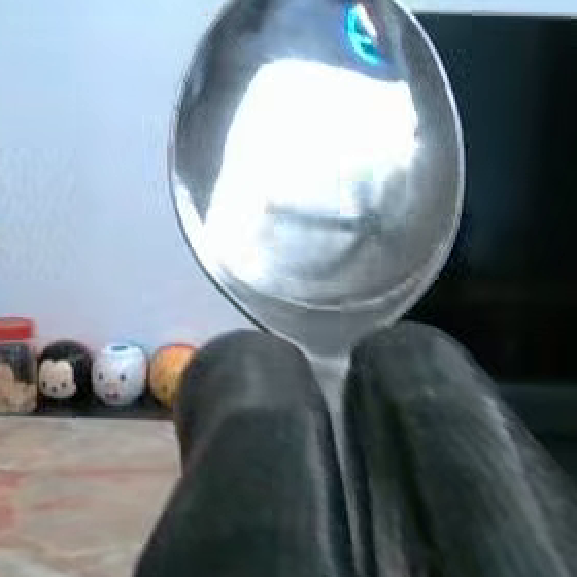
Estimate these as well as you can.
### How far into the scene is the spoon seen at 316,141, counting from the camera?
Roughly 11.3 cm from the viewpoint.

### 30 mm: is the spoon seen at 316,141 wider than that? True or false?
true

